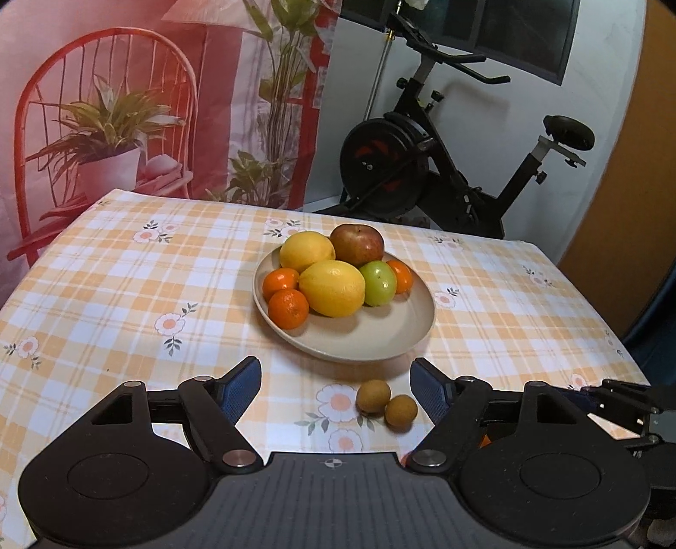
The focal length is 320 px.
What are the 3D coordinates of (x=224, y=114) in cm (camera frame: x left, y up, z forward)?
(27.4, 39.2, 68.3)

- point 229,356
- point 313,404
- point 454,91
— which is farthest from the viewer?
point 454,91

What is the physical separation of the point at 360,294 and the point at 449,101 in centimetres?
146.1

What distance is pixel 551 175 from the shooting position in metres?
1.158

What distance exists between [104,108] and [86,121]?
0.043m

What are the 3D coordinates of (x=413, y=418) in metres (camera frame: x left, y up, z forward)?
(-0.061, -0.117, 0.239)

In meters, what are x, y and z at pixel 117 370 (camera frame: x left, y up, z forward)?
(0.194, -0.083, 0.227)

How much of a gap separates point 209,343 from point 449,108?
1.551 metres

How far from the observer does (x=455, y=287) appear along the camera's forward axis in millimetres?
430

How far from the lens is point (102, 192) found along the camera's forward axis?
0.491m

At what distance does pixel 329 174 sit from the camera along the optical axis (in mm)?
1670

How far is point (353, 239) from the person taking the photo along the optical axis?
1.191 ft

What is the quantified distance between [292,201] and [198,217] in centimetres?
69.4

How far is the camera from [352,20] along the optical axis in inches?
47.54

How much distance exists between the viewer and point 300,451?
215mm

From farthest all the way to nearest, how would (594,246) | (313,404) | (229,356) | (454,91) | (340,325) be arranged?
(454,91) > (594,246) > (340,325) > (229,356) > (313,404)

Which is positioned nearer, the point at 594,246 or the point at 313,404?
the point at 313,404

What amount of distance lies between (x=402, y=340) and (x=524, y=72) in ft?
4.734

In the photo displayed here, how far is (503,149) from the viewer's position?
1.270 metres

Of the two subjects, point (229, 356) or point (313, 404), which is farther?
point (229, 356)

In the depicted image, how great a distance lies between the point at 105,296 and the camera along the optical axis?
28.7 cm

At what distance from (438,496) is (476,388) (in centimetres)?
5.1

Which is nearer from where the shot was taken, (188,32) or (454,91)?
(188,32)
